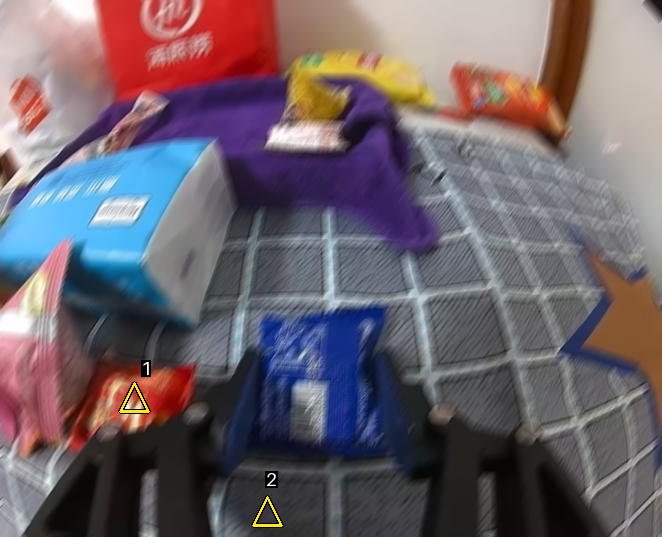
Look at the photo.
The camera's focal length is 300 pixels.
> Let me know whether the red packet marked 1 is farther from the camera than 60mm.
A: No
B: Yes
B: Yes
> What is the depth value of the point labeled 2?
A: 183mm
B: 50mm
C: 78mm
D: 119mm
C: 78mm
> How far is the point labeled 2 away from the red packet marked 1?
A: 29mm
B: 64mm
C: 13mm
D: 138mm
B: 64mm
